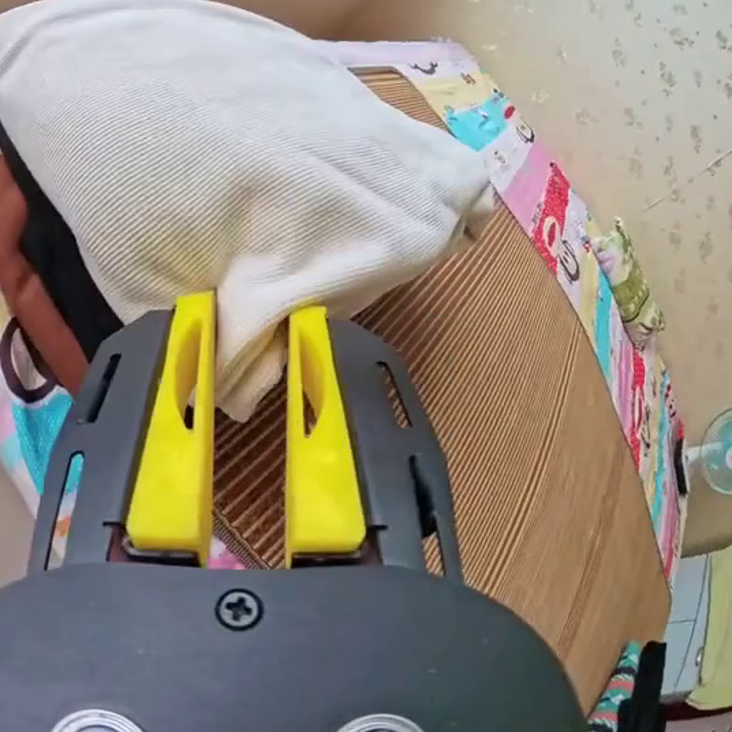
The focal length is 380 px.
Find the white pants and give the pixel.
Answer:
[212,172]

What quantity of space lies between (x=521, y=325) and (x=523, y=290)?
4.26 inches

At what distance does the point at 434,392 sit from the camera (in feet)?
1.828

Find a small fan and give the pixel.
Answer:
(731, 451)

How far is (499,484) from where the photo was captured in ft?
1.982

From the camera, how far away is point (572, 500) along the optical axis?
0.763m

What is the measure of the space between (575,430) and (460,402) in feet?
1.398

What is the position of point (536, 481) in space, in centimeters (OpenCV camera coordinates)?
(31.5, 21.1, 67.8)

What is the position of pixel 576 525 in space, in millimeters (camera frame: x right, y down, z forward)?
(465, 342, 758)

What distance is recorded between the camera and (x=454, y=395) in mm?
583

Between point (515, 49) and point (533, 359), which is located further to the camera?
point (515, 49)

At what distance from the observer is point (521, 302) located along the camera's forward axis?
2.653 ft

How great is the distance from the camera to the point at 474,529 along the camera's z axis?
547 mm

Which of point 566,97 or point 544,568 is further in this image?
point 566,97

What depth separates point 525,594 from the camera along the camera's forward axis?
1.968 ft

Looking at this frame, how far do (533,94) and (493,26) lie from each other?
35.8 centimetres

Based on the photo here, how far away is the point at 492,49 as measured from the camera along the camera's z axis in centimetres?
136.7

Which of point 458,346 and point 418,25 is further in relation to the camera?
point 418,25

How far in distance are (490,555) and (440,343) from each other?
1.093 ft

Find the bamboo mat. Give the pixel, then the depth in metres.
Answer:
(484,404), 0.626 metres
